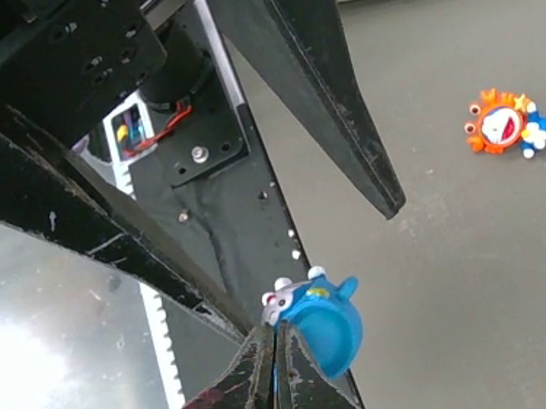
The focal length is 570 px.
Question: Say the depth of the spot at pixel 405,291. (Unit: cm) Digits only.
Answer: 36.6

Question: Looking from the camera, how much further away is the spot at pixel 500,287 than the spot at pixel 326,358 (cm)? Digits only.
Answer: 19.4

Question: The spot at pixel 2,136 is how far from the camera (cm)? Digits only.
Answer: 10.5

